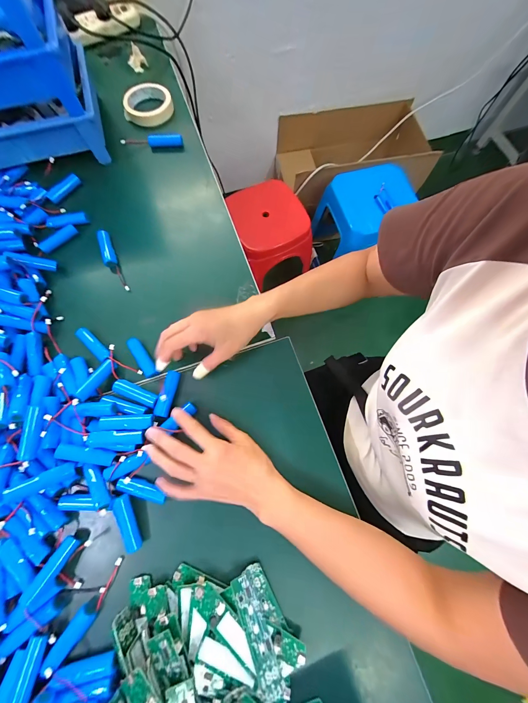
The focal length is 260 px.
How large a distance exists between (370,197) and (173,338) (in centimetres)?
89.1

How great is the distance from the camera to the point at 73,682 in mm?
289

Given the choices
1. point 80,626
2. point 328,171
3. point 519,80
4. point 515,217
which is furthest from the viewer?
point 519,80

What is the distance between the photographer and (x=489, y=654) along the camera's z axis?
9.21 inches

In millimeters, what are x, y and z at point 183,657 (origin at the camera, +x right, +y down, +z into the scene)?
(-89, 342, 290)

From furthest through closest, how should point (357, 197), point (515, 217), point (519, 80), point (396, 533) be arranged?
point (519, 80) > point (357, 197) > point (396, 533) > point (515, 217)

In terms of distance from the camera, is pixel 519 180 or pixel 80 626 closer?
pixel 519 180

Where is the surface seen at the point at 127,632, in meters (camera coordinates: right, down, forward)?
(-0.158, 0.325, 0.300)

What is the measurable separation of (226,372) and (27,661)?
1.308 ft

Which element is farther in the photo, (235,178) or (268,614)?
(235,178)

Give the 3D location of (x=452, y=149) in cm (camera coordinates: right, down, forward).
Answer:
(95.8, -103.2, 132.6)

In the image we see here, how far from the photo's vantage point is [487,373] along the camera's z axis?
0.697 ft

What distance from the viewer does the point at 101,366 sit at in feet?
1.276

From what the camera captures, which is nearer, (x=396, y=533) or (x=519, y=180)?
(x=519, y=180)

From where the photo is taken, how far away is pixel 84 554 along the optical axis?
339 mm

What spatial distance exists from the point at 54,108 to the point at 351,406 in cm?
78.8

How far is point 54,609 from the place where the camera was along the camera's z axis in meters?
0.312

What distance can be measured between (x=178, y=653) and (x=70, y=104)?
30.58 inches

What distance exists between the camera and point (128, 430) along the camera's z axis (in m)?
0.349

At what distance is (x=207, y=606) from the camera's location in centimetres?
30.5

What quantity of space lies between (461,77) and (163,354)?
57.20 inches

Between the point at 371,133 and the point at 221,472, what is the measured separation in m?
1.472

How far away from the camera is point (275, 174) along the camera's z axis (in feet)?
3.764
